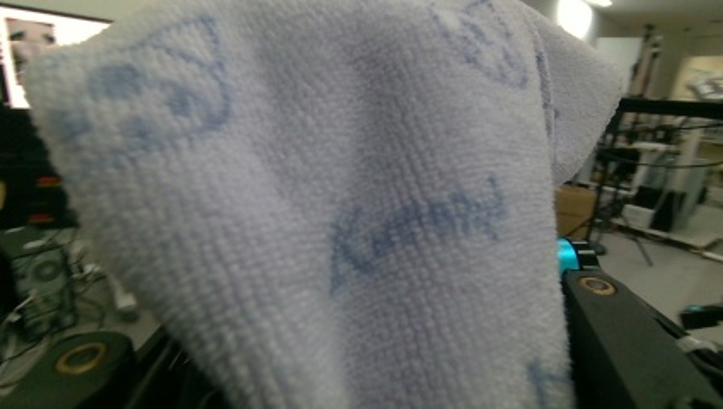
How far off is the spot at pixel (619, 212) from whoever took this picture?
(a) 1.46 meters (b) 2.89 meters (c) 2.05 meters
b

Could you estimate how far the spot at pixel (681, 222) is from the camera?
(a) 2.90 meters (b) 4.74 meters
a

From where this photo was taken, how far away is the spot at pixel (653, 276)?
(a) 3.87 meters (b) 1.26 meters (c) 0.72 meters (d) 2.21 meters
d

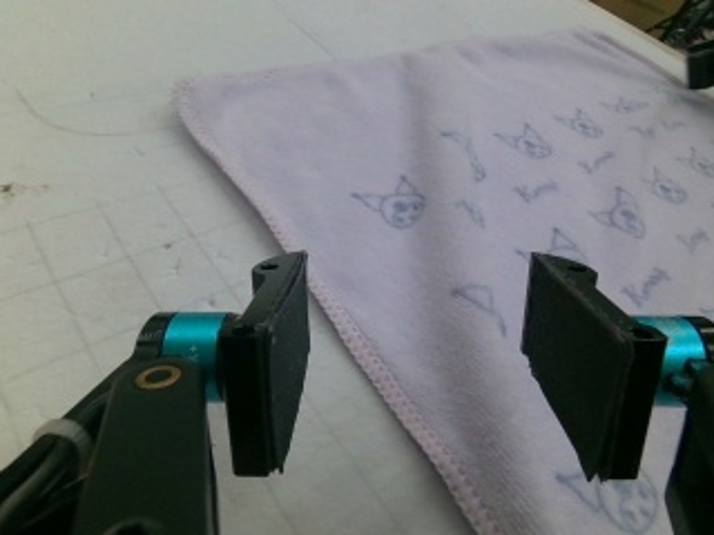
How far off is the lilac cloth at (567, 212) from whoever took this picture?
(a) 0.06 meters (b) 0.11 meters (c) 0.21 meters
c

Could you estimate how far the spot at pixel (331, 333) is from the camera?
(a) 0.21 meters (b) 0.14 meters
b

From where this photo was taken, how far away is the spot at pixel (616, 201)?
(a) 0.23 meters (b) 0.10 meters (c) 1.09 meters (d) 0.50 meters
a

